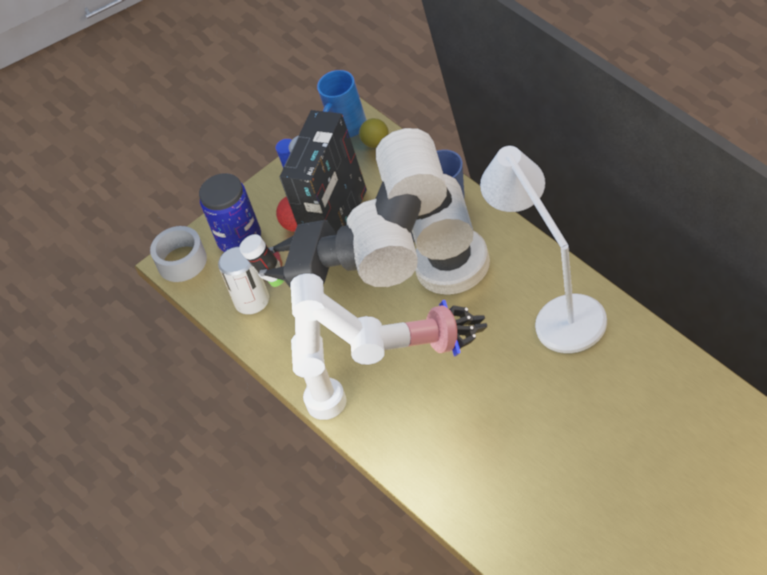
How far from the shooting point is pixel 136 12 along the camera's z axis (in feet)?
19.447

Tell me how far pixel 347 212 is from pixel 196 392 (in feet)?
3.014

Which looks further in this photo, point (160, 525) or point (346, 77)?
point (160, 525)

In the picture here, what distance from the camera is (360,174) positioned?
4.367 meters

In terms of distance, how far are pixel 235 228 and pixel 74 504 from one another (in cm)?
95.6

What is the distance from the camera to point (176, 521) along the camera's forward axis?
488.7 cm

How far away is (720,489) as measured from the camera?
12.532 feet

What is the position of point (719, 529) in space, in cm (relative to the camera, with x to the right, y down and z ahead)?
(54.5, 39.2, 377.2)

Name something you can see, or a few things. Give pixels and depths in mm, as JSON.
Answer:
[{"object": "bottle", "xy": [260, 257], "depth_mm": 4102}, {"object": "can", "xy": [243, 282], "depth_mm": 4199}]

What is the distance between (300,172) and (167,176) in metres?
1.412

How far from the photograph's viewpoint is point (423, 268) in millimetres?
4208

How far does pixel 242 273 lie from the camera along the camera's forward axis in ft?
13.722

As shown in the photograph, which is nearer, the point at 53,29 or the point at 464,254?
the point at 464,254

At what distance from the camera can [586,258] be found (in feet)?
15.505

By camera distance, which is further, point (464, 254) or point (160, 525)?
point (160, 525)

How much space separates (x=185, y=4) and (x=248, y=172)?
0.639 m

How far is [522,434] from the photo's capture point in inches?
156.46

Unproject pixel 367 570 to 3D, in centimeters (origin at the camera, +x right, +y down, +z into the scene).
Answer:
(-3.2, 57.3, 470.9)
